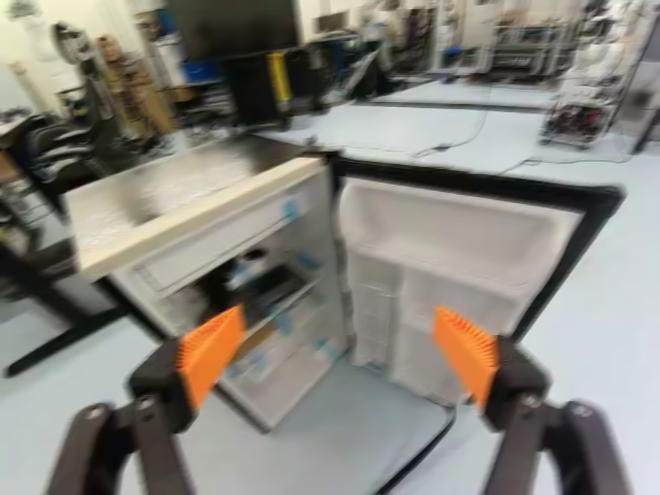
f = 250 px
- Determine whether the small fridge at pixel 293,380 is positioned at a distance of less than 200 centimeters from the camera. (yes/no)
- Yes
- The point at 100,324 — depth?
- 120.3 centimeters
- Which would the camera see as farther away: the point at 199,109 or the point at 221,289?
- The point at 199,109
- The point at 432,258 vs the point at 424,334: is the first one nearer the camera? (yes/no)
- Yes
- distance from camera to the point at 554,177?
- 200.4 centimeters
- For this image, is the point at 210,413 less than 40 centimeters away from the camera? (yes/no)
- No
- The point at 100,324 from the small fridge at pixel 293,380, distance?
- 108.0 centimeters
